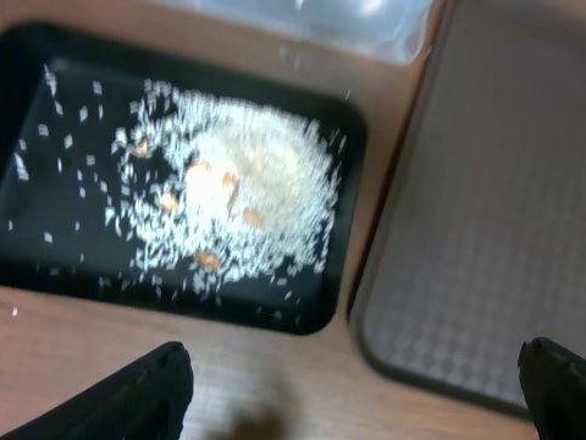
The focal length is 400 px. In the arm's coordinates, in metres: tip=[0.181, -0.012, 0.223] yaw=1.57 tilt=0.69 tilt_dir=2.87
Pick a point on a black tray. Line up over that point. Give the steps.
Black tray: at (10, 258)
Going straight down, the gripper lands at: (287, 319)
Offset right in the image ≈ -0.200 m
Offset up in the image ≈ 0.041 m
Image right, in the arm's axes = (cos(yaw), sin(yaw)) = (cos(1.57), sin(1.57)) = (0.001, 1.000)
Image up, in the arm's axes = (-sin(yaw), cos(yaw)) = (-1.000, 0.001)
Move = offset right * image right + offset up * image up = -0.200 * (0.001, 1.000) + 0.041 * (-1.000, 0.001) = (-0.041, -0.200) m
Target = tip + move = (0.181, -0.012) + (-0.041, -0.200) = (0.140, -0.212) m
Distance to move = sqrt((-0.041)^2 + (-0.200)^2) = 0.204 m
Lined up to begin with (within 0.02 m)? 0.204 >= 0.02, so no
